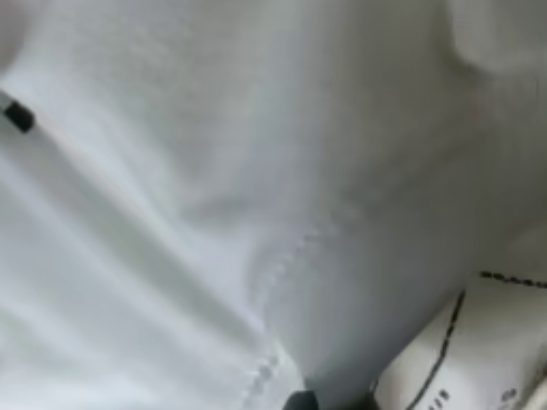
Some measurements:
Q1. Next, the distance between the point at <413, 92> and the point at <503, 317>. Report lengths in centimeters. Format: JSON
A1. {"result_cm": 4.8}

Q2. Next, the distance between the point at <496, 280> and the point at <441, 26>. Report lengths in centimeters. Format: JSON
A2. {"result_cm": 5.0}

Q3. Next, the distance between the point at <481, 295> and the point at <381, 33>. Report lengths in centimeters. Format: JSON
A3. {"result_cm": 5.4}

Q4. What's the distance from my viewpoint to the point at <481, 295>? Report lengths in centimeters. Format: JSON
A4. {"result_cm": 13.3}

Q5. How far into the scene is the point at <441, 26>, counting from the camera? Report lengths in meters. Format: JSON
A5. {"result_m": 0.126}

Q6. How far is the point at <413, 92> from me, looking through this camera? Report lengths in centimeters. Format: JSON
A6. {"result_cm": 12.7}

